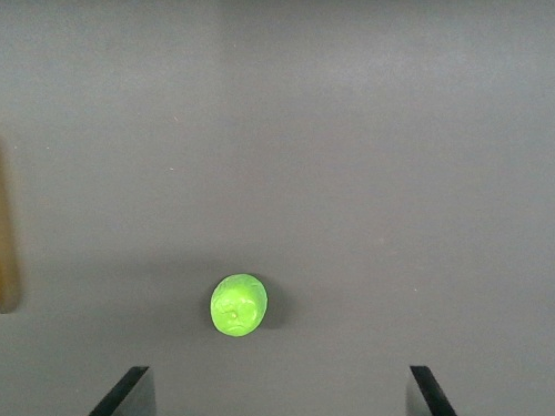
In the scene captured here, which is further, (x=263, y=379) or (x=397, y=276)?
(x=263, y=379)

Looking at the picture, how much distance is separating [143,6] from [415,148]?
1.237 ft

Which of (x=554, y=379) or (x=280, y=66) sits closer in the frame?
(x=280, y=66)

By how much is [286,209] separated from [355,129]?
0.445ft

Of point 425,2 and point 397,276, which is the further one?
point 397,276

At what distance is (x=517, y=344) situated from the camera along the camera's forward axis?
1.911 feet

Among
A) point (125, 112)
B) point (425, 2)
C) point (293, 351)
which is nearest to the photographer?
point (425, 2)

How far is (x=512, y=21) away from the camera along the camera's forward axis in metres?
0.511

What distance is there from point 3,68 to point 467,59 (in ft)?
1.895

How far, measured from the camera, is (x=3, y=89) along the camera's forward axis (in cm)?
56.8

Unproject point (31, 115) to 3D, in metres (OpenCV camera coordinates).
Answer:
(-0.315, -0.118, 0.571)

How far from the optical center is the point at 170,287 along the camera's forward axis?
601mm

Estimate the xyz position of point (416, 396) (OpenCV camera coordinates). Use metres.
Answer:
(0.043, 0.059, 0.128)

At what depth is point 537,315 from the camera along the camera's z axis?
22.55 inches

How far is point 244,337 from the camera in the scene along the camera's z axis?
608 mm

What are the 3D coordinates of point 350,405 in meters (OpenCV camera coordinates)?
(0.108, 0.293, 0.616)

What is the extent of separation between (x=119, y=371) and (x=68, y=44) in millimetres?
449

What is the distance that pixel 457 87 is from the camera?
1.733ft

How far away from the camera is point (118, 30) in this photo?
21.46 inches

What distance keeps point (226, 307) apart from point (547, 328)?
0.449 meters

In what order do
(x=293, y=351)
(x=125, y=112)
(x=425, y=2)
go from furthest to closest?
(x=293, y=351) → (x=125, y=112) → (x=425, y=2)

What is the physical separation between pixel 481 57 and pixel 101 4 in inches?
18.35

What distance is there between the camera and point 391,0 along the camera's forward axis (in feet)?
1.695
